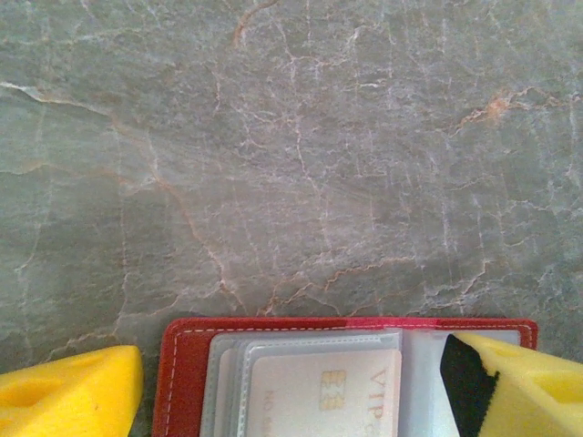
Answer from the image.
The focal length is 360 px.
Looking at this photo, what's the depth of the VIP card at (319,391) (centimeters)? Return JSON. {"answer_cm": 10.5}
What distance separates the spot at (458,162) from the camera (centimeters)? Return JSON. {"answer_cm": 15.3}
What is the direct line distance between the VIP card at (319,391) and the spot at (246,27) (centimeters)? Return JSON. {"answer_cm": 11.5}
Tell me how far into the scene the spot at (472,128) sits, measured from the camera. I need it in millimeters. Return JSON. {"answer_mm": 158}
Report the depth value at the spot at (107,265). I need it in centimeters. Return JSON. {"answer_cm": 9.5}
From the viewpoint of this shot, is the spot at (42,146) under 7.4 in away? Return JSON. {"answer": true}
